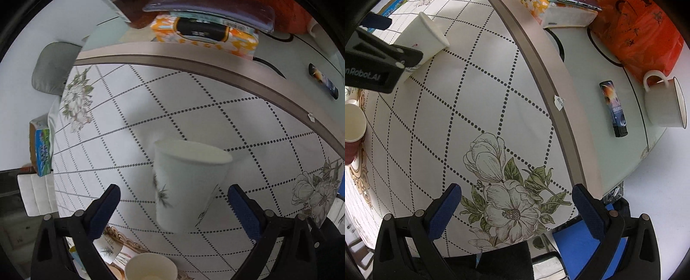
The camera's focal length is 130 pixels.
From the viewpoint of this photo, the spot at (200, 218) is 11.4 cm away.
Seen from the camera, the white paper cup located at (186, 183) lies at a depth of 9.7 cm.
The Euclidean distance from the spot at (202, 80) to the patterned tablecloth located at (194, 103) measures 3.3 cm.
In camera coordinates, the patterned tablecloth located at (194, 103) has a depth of 15.5 cm.
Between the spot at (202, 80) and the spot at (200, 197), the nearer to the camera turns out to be the spot at (200, 197).
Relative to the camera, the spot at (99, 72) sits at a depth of 20.4 cm.
